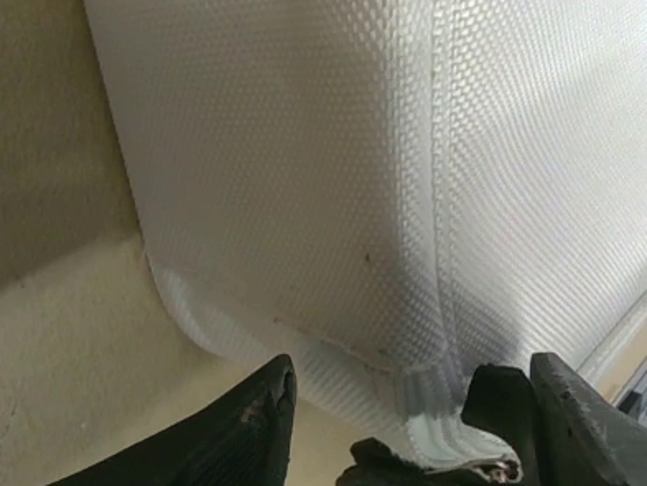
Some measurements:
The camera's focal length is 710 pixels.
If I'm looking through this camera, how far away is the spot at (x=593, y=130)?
0.146m
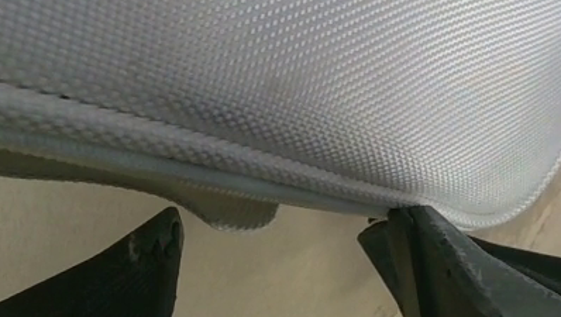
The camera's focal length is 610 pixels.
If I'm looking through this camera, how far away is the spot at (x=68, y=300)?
0.093m
